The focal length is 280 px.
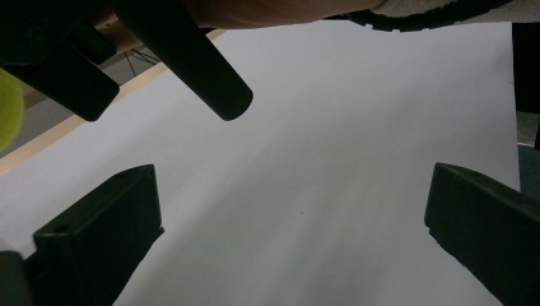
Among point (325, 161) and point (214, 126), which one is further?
point (214, 126)

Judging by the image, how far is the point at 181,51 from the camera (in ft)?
0.404

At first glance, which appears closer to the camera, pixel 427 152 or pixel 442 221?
pixel 442 221

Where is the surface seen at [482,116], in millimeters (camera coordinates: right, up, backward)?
(225, 39, -291)

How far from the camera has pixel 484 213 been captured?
0.071 meters

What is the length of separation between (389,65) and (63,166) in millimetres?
451

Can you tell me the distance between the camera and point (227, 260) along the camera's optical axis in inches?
8.16

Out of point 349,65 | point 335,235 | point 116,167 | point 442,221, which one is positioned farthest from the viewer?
point 349,65

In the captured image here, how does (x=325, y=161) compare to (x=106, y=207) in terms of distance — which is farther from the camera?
(x=325, y=161)

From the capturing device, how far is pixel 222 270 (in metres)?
0.202

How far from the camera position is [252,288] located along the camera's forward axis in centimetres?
18.9

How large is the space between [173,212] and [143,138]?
141 mm

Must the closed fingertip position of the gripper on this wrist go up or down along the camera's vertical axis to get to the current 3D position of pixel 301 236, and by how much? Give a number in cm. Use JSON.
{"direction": "down", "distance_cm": 5.7}

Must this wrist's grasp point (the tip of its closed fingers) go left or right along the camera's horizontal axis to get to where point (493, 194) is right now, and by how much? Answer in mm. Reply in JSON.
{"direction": "right", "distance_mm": 47}

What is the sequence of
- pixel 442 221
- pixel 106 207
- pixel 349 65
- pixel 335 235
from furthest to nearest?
pixel 349 65
pixel 335 235
pixel 442 221
pixel 106 207

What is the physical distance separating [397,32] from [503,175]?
0.350m

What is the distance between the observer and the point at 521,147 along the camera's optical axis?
0.259 meters

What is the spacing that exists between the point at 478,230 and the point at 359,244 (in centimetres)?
13.7

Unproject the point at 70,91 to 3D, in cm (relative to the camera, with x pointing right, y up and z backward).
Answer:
(-7.4, 2.3, -10.2)

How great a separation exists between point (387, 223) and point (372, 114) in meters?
0.149

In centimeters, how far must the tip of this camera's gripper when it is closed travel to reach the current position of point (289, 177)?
15.0

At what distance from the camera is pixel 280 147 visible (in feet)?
0.979

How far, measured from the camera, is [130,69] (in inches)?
64.60

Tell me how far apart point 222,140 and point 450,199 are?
264mm

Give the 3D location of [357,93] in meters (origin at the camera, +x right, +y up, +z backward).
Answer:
(0.113, 0.077, -0.357)

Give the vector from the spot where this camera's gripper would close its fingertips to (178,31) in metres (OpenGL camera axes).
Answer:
(-0.049, 0.060, -0.006)

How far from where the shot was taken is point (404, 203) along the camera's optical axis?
8.83 inches
